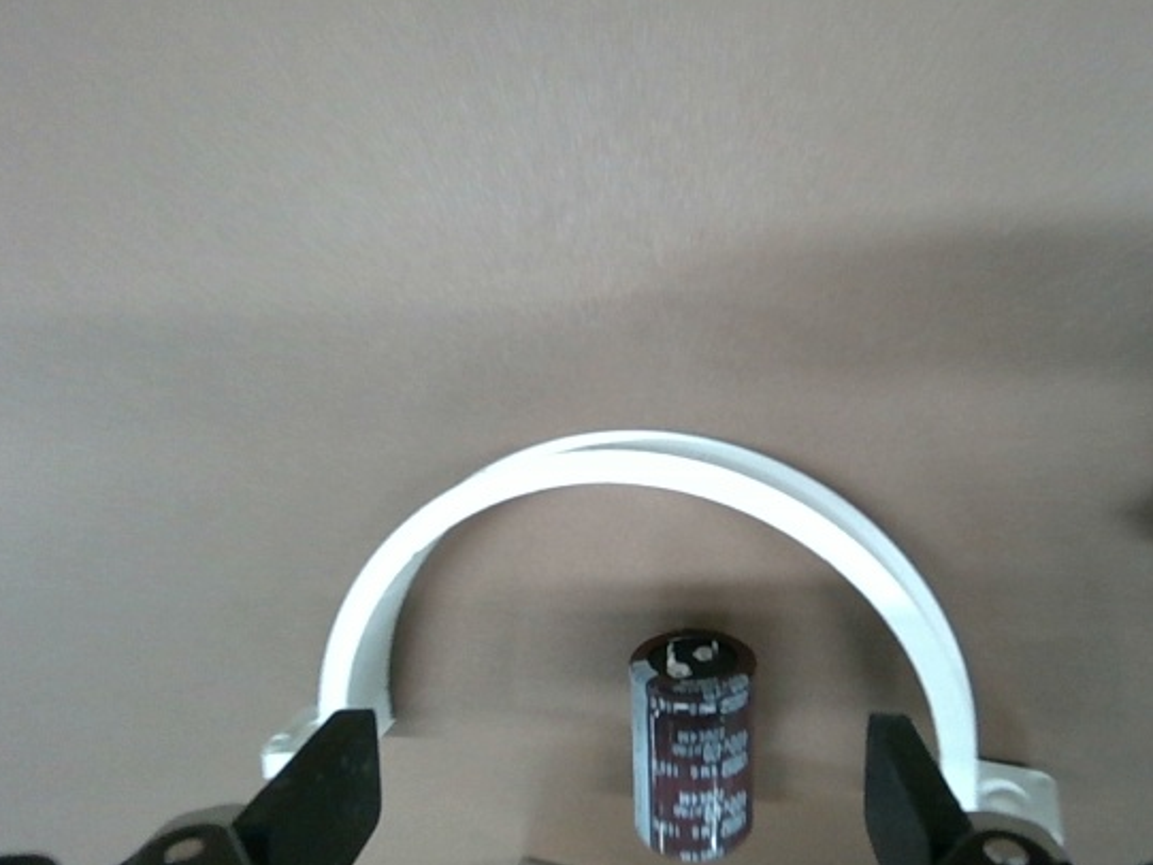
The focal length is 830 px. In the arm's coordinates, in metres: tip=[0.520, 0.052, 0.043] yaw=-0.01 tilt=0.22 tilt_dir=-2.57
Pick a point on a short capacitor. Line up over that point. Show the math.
Short capacitor: at (689, 676)
Spot straight below the gripper: (648, 697)
Gap right in the picture ≈ 0.009 m
Gap up in the picture ≈ 0.004 m
Picture right, in the arm's axes = (cos(yaw), sin(yaw)) = (cos(-0.01), sin(-0.01)) = (1.000, -0.010)
Picture up, in the arm's axes = (-sin(yaw), cos(yaw)) = (0.010, 1.000)
Move = gap right × picture right + gap up × picture up = 0.009 × (1.000, -0.010) + 0.004 × (0.010, 1.000) = (0.009, 0.004) m
New position = tip + move = (0.520, 0.052) + (0.009, 0.004) = (0.529, 0.056) m
Length of the move = √(0.009² + 0.004²) = 0.010 m
Lined up before the move (within 0.02 m)? 0.010 < 0.02, so yes
